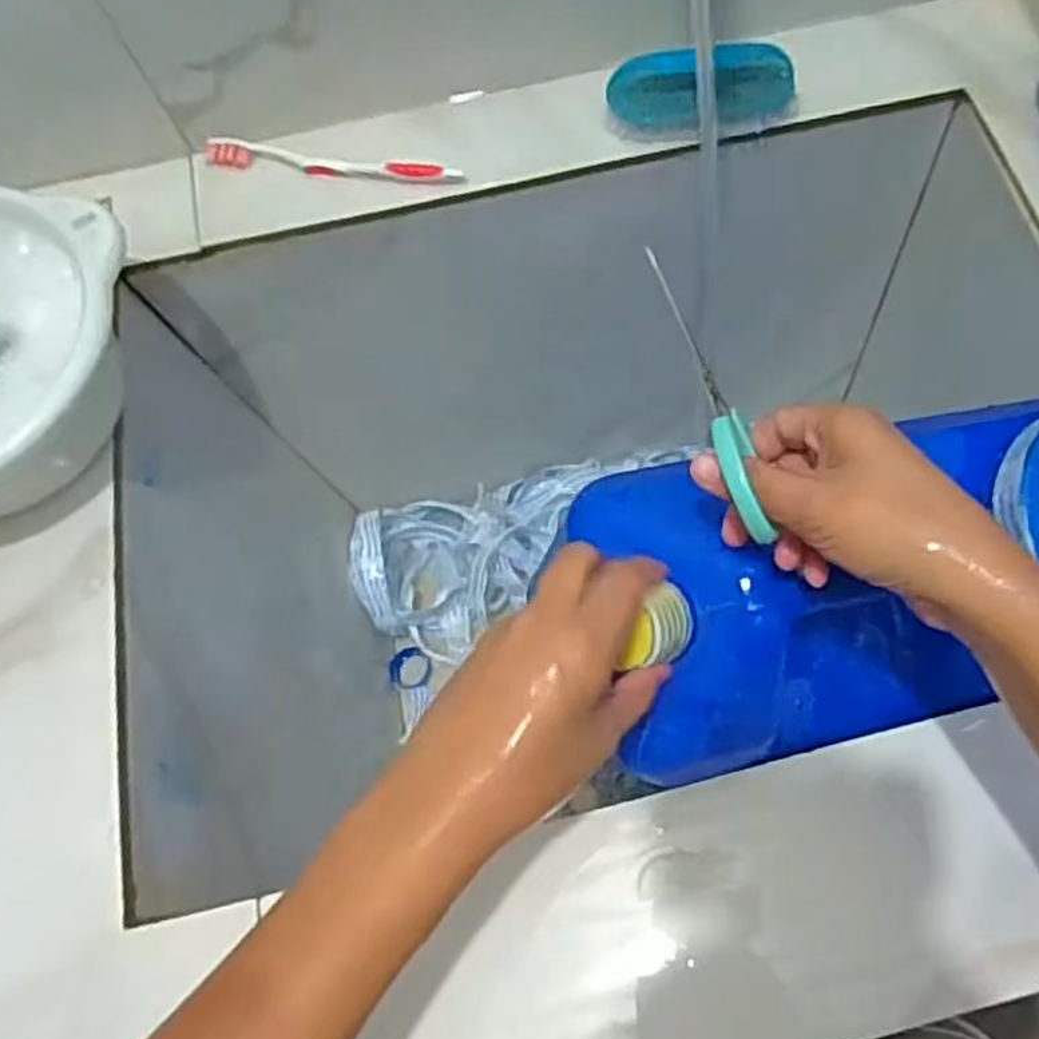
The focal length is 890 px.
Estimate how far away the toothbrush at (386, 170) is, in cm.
60.3
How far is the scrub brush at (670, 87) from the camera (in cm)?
59.4
